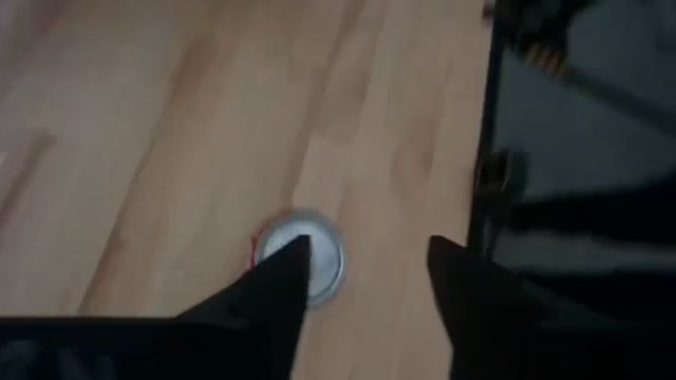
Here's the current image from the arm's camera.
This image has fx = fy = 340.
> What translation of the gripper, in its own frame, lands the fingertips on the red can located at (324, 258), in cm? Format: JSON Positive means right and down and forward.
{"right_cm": -2.0, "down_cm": 5.2, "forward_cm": 8.4}
